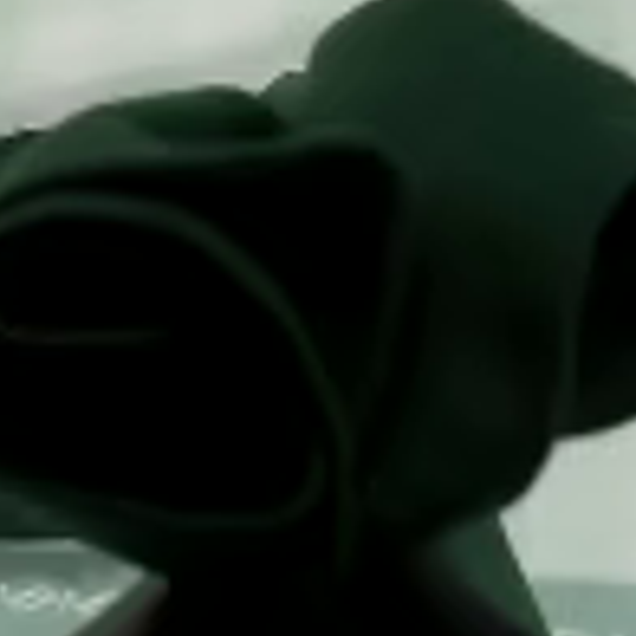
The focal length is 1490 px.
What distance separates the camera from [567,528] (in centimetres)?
43.1

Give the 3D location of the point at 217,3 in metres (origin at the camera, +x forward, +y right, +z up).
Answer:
(0.500, -0.034, 0.107)

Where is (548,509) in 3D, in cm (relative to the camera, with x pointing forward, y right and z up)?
(43.5, 6.7, -5.5)

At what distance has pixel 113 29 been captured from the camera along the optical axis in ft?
1.729

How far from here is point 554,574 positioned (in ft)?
1.422

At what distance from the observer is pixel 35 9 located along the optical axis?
21.61 inches

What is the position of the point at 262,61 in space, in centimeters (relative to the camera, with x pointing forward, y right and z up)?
(49.1, -1.8, 8.5)

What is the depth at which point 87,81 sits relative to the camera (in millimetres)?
534

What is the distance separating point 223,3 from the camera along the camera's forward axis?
1.637 ft

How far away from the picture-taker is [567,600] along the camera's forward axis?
43.1cm

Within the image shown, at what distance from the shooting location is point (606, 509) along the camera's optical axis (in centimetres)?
42.5

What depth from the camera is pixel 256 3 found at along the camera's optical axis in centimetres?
49.2
